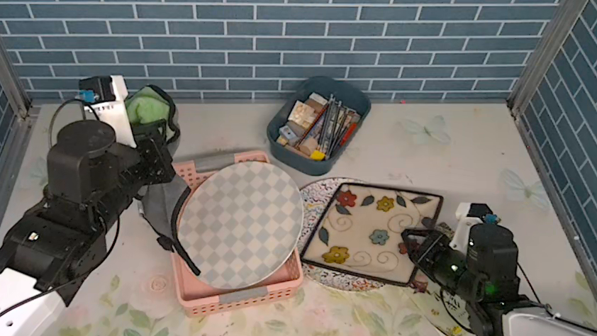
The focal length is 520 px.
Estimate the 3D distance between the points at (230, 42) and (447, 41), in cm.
47.7
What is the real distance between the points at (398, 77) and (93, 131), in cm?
87.2
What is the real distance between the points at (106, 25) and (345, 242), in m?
0.662
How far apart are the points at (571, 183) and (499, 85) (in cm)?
28.6
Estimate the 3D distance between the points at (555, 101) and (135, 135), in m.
0.958
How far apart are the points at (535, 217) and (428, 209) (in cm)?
27.1
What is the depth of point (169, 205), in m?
0.680
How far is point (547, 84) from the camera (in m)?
1.170
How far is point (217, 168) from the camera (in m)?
1.046
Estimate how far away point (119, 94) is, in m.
0.616
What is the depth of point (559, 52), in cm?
112.1
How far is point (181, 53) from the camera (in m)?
1.157
